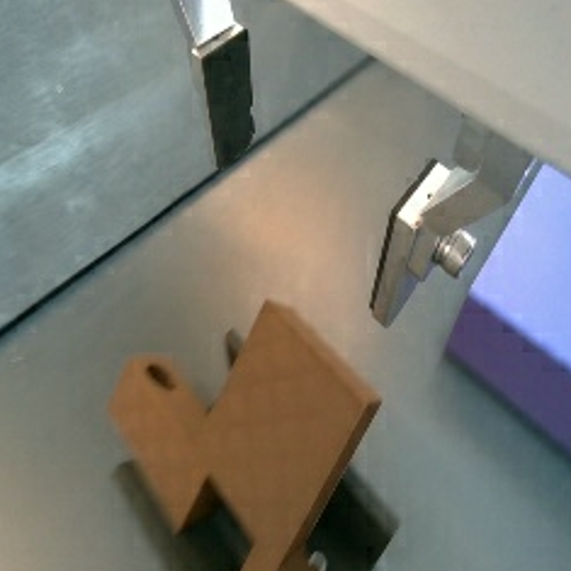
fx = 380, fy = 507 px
Tell me the distance between the camera and the spot at (355, 110). Use mm. No need to be exact. Format: JSON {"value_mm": 438}
From the camera's point of view, which is nearer: the spot at (441, 443) or the spot at (176, 423)? Format: JSON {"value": "spot at (176, 423)"}
Nearer to camera: the spot at (236, 521), or the spot at (15, 239)? Format: JSON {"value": "spot at (236, 521)"}
What's the 3D distance the spot at (526, 489) to the spot at (176, 423), in mm? No need to be exact. Format: JSON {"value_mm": 212}
